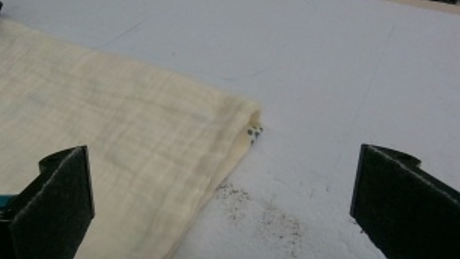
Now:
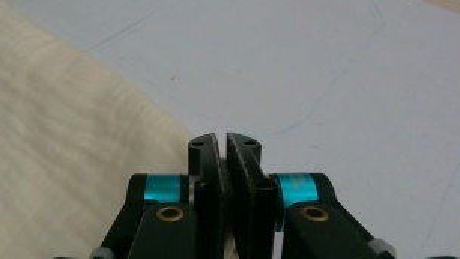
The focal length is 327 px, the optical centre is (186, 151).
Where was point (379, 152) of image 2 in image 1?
[321, 79]
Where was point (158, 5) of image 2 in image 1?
[151, 13]
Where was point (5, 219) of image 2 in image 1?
[75, 143]
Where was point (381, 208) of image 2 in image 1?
[326, 106]
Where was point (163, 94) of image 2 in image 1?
[167, 64]
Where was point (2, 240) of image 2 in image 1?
hidden
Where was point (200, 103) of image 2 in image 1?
[195, 66]
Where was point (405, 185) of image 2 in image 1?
[340, 93]
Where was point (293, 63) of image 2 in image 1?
[256, 37]
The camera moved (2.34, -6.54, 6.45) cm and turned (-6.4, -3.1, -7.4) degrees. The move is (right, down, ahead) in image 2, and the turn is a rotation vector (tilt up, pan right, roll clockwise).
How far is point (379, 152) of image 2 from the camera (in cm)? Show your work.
Match in image 1: (321, 79)
Lens distortion: small
Without the rotation = (321, 79) rotated by (6.4, 3.1, 7.4) degrees = (358, 58)
Shift in y = 58 - 152 = -94 px
Pixels from centre = 58 - 151 = -93 px
Depth = (focal length * move down - pixels from centre * move ahead) / shift = (327 * (-6.54) - (-93) * 6.45) / (-94) = (-2138.58 - (-599.85)) / (-94) = -1538.73 / (-94) = 16.4 cm
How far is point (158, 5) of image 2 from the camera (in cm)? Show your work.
Match in image 1: (151, 13)
Lens distortion: small
Without the rotation = (151, 13) rotated by (6.4, 3.1, 7.4) degrees = (189, -34)
Shift in y = -34 - 5 = -39 px
Pixels from centre = -34 - 151 = -185 px
Depth = (focal length * move down - pixels from centre * move ahead) / shift = (327 * (-6.54) - (-185) * 6.45) / (-39) = (-2138.58 - (-1193.25)) / (-39) = -945.33 / (-39) = 24.2 cm
